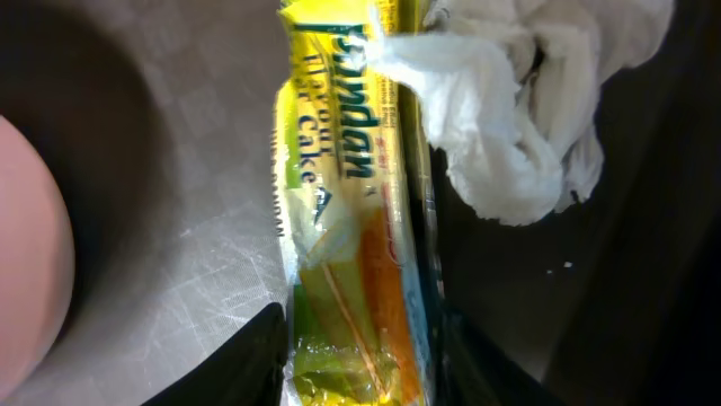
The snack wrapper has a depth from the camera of 0.081 meters.
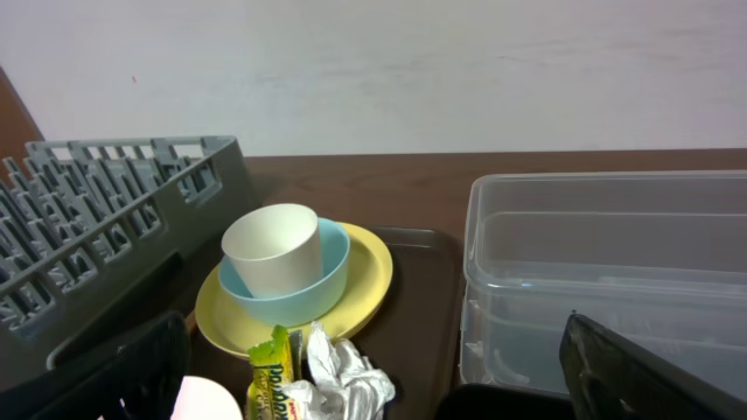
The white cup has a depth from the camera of 0.321 meters.
